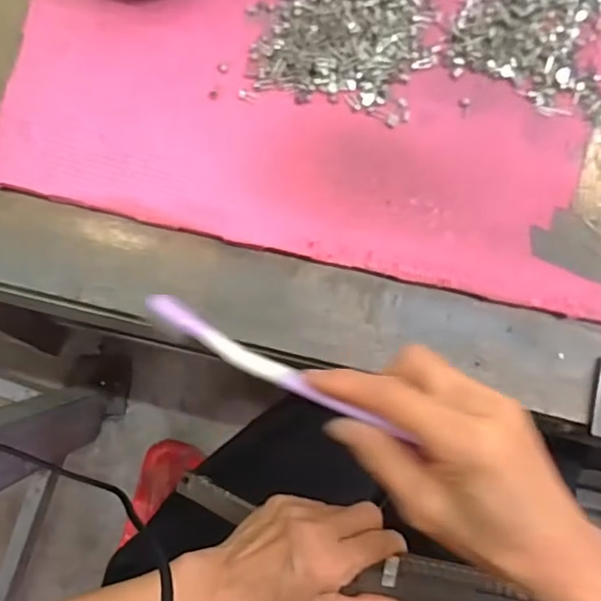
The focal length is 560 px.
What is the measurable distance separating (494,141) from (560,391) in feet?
0.533

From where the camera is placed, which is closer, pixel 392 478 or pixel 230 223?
pixel 392 478

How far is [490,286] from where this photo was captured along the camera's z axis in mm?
375

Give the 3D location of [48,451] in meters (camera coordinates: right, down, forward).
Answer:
(-0.367, 0.219, 0.752)

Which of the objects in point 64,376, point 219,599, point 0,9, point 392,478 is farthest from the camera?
point 64,376

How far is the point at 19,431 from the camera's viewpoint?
0.661 meters

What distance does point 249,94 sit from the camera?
0.371m

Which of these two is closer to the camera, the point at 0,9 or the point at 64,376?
the point at 0,9

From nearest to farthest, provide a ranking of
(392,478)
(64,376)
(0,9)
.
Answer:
(392,478)
(0,9)
(64,376)

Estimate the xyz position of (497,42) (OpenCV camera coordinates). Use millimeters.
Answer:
(118, -157, 403)

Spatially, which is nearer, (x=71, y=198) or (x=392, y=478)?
(x=392, y=478)

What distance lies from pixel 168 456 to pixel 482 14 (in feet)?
2.546

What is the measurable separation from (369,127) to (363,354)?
14.3cm

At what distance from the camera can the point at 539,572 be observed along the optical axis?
24.8 centimetres

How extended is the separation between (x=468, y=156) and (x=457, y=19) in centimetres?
8.7

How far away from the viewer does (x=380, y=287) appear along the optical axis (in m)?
0.375

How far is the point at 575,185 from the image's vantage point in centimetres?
39.7

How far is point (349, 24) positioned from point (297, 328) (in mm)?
192

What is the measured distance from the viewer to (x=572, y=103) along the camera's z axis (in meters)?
0.407

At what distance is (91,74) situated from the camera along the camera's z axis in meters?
0.358

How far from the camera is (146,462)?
93.7cm

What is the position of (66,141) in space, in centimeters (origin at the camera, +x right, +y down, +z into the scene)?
(-14.7, -9.8, 34.6)

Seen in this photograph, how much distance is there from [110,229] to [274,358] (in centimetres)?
13.6
